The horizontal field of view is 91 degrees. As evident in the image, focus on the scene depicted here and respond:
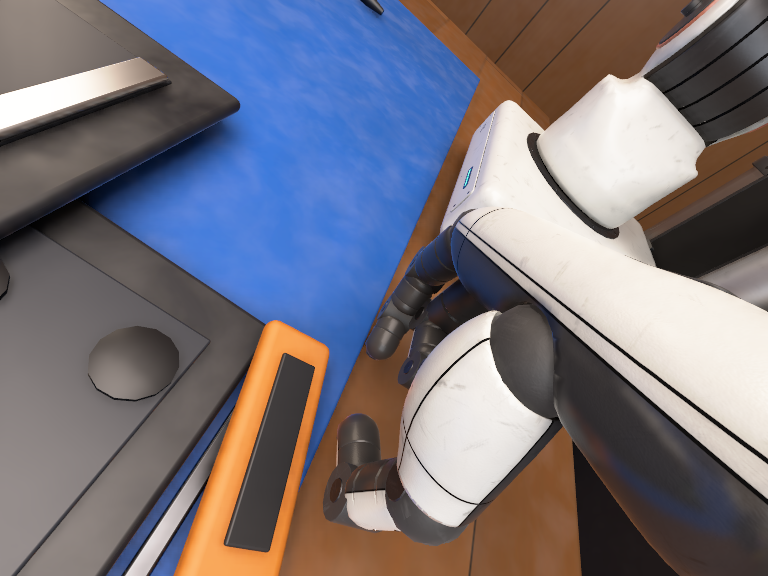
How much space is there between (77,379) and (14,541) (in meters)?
0.058

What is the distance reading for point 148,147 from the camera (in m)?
0.222

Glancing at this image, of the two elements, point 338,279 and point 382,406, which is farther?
point 338,279

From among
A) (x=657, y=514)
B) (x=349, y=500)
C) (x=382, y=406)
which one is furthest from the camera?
(x=382, y=406)

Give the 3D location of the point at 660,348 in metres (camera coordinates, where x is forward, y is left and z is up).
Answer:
(0.072, -0.053, -0.012)

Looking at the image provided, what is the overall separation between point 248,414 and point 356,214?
21.5 centimetres

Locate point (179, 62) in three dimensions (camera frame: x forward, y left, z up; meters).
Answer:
(0.278, 0.151, 0.167)

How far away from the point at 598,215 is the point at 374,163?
0.258 m

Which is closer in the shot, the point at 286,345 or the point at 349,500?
the point at 349,500

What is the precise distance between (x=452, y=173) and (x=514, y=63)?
1040 mm

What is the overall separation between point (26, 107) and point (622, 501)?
284 millimetres

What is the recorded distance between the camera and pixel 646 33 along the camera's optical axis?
1.150 meters

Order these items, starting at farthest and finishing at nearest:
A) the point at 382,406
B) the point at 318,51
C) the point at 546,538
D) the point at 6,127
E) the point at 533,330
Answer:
the point at 318,51
the point at 546,538
the point at 382,406
the point at 6,127
the point at 533,330

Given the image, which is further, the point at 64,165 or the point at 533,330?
the point at 64,165

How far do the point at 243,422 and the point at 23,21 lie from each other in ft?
0.884

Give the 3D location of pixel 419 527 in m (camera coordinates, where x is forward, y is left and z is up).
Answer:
(0.121, -0.011, -0.077)

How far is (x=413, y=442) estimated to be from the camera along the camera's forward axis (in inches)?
4.56

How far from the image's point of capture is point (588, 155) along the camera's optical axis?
1.310ft

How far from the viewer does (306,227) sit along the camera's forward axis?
30.6 centimetres

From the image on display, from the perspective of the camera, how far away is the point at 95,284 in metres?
0.184

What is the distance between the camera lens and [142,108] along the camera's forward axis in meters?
0.235

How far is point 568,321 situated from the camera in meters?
0.090

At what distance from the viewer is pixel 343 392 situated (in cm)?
25.8
